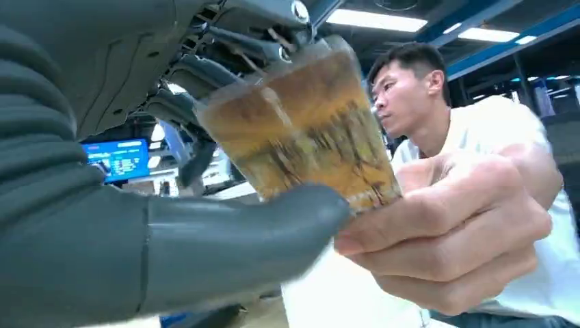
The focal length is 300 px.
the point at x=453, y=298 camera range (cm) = 12.5
